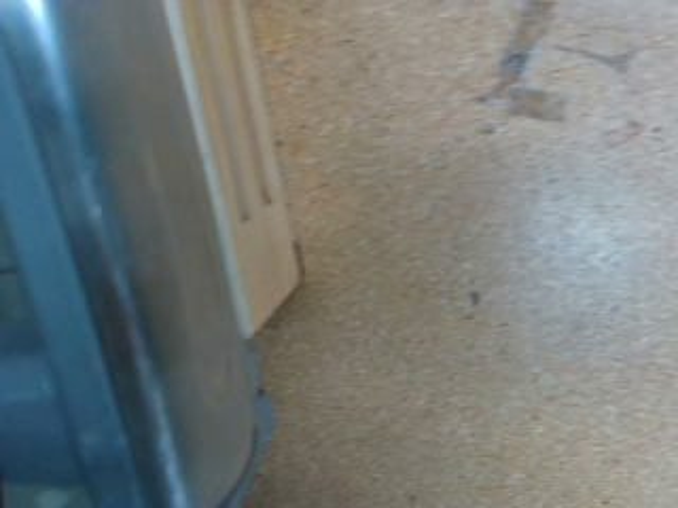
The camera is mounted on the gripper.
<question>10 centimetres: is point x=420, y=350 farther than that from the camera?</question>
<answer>yep</answer>
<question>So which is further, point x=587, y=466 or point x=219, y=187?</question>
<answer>point x=587, y=466</answer>
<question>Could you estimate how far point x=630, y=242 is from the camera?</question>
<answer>27.3 centimetres</answer>
